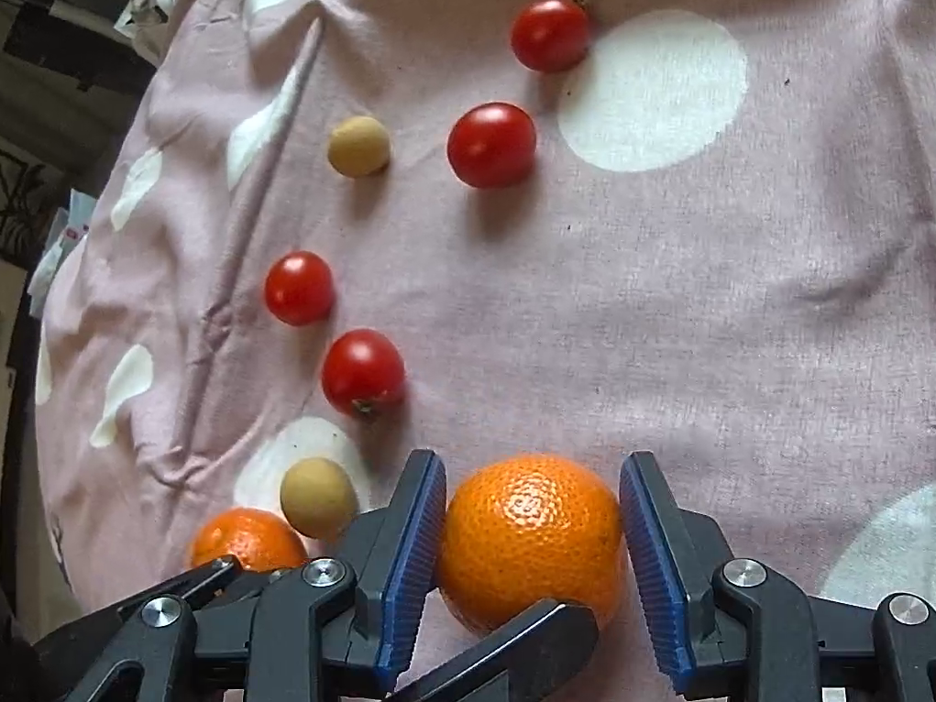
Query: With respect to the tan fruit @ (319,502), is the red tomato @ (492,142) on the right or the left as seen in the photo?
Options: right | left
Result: right
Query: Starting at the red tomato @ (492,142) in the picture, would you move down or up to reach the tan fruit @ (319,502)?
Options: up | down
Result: down
